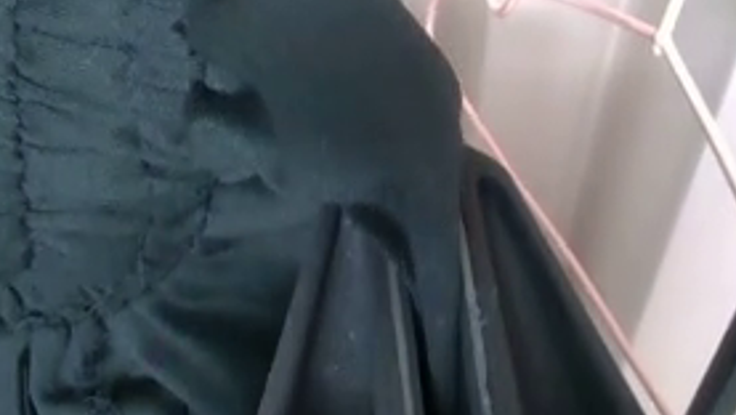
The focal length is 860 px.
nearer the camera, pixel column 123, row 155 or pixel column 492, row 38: pixel column 123, row 155
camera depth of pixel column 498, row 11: 78cm
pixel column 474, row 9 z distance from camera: 83cm
